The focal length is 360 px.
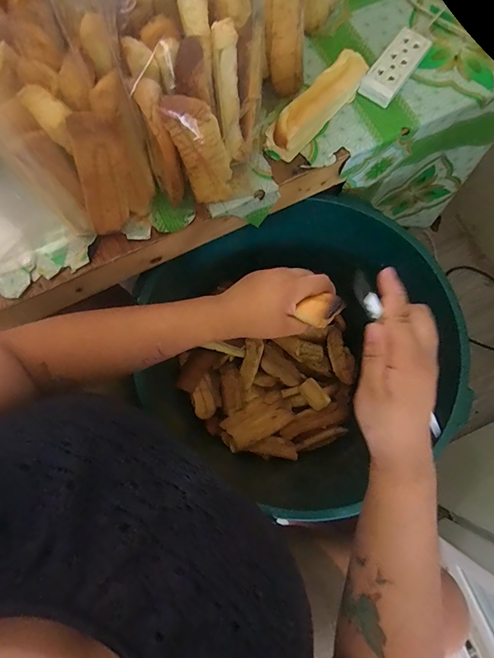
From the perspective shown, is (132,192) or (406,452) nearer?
(406,452)

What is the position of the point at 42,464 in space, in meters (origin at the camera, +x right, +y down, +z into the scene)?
(-0.109, 0.072, 0.194)

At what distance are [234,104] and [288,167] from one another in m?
0.113

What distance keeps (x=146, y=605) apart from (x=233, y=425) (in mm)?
534

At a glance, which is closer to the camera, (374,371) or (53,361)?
(374,371)

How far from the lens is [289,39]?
0.400 meters

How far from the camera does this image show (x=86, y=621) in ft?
0.514

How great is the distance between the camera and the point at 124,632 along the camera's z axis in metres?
0.160

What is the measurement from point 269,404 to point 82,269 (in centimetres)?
44.3

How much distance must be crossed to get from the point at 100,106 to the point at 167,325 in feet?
0.623

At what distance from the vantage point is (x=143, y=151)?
0.361m

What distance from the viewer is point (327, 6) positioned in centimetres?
47.1

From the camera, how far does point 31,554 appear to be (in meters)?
0.161

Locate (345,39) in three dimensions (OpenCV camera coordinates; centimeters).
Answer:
(13.2, -38.8, 48.9)

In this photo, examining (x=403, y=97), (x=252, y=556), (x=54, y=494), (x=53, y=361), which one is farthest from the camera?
(x=403, y=97)

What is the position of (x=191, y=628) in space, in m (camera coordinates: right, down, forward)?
(-0.027, 0.142, 0.173)

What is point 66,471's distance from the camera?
0.643ft

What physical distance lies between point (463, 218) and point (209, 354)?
2.963 feet

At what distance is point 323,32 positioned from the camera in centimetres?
49.7

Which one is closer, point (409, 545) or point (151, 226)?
point (409, 545)

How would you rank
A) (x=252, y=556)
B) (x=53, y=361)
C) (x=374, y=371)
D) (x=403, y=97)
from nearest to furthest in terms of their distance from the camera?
1. (x=252, y=556)
2. (x=374, y=371)
3. (x=53, y=361)
4. (x=403, y=97)

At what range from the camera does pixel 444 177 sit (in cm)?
64.0

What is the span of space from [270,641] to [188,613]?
5.4cm
